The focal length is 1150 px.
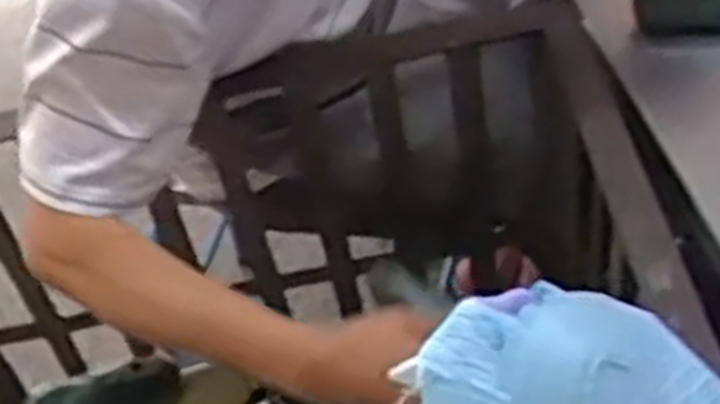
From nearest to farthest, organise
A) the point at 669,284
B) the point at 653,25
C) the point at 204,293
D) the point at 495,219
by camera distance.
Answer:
the point at 669,284
the point at 204,293
the point at 653,25
the point at 495,219

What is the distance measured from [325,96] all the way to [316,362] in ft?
1.057

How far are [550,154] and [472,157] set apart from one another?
0.081 metres

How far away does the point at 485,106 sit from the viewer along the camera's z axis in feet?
3.682

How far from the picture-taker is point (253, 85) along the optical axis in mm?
1075

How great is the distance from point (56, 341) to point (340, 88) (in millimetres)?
475

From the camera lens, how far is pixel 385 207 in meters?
1.236

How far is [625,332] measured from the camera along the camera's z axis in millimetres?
499

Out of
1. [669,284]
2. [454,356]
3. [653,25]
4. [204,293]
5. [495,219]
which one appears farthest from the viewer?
[495,219]

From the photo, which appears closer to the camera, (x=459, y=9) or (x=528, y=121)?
(x=528, y=121)

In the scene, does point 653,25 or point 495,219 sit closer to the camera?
point 653,25

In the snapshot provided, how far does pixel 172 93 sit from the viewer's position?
0.925 metres

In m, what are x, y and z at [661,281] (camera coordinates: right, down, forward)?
(0.218, 0.057, 0.822)

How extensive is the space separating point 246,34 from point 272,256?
355 millimetres

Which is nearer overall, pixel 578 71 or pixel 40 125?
pixel 40 125

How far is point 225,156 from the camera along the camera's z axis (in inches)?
45.93

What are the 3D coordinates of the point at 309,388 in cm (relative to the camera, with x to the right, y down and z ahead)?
(-3.9, 14.4, 88.8)

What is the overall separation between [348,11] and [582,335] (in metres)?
0.681

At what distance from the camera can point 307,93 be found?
1104 mm

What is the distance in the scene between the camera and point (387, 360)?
0.858 m

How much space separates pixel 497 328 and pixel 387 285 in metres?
0.461

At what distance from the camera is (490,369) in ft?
1.633

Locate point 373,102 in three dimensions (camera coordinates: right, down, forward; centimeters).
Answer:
(1.4, -9.7, 111.6)
